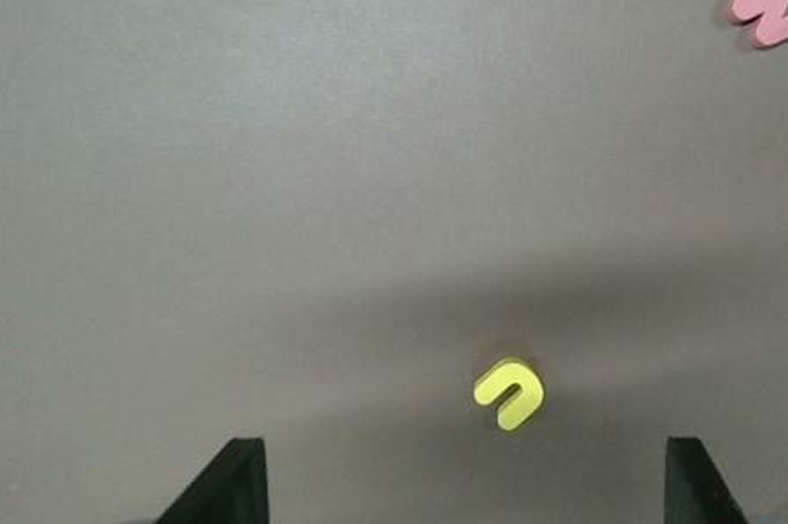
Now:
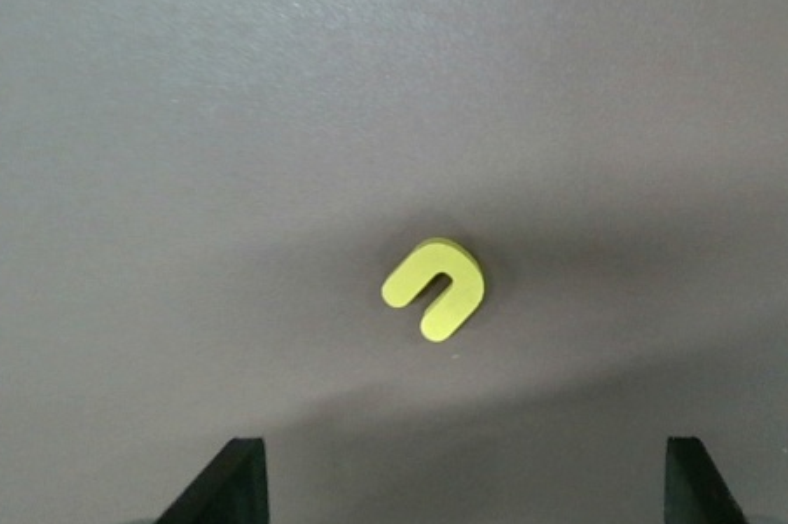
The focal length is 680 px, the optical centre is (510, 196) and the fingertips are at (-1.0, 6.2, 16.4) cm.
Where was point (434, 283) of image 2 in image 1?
[509, 390]
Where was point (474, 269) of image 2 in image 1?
[537, 383]
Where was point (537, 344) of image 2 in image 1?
[574, 436]
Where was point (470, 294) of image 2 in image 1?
[533, 399]
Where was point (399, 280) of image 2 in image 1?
[486, 386]
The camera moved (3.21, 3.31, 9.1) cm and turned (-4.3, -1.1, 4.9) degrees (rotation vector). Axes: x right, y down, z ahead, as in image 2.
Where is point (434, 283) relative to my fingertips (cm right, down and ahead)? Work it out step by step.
Match in image 1: (509, 390)
Lens distortion: small
Without the rotation = (509, 390) rotated by (4.3, 1.1, -4.9) degrees = (536, 335)
Disparity in x = 536 - 434 = 102 px
Pixels from centre = 536 - 510 = 26 px
Depth = (focal length × move right - pixels from centre × move ahead) / disparity = (680 × 3.21 - 26 × 9.1) / 102 = (2182.8 - 236.6) / 102 = 1946.2 / 102 = 19.1 cm
Right of the camera = (x - centre x) × depth / focal length = (434 - 510) × 19.1 / 680 = -2.1 cm
Down from the camera = (y - centre y) × depth / focal length = (283 - 196) × 19.1 / 680 = 2.4 cm
From the fingertips = (right, down, depth) - fingertips = (-2.1, 2.4, 19.1) - (-1.0, 6.2, 16.4) = (-1.1, -3.8, 2.7) cm
Between the fingers? no
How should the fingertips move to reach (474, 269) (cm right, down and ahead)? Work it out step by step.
Match in image 1: (537, 383)
Lens distortion: small
Without the rotation = (537, 383) rotated by (4.3, 1.1, -4.9) degrees = (563, 326)
Disparity in x = 563 - 474 = 89 px
Pixels from centre = 563 - 510 = 53 px
Depth = (focal length × move right - pixels from centre × move ahead) / disparity = (680 × 3.21 - 53 × 9.1) / 89 = (2182.8 - 482.3) / 89 = 1700.5 / 89 = 19.1 cm
Right of the camera = (x - centre x) × depth / focal length = (474 - 510) × 19.1 / 680 = -1.0 cm
Down from the camera = (y - centre y) × depth / focal length = (269 - 196) × 19.1 / 680 = 2.1 cm
From the fingertips = (right, down, depth) - fingertips = (-1.0, 2.1, 19.1) - (-1.0, 6.2, 16.4) = (0.0, -4.1, 2.7) cm
Between the fingers? no
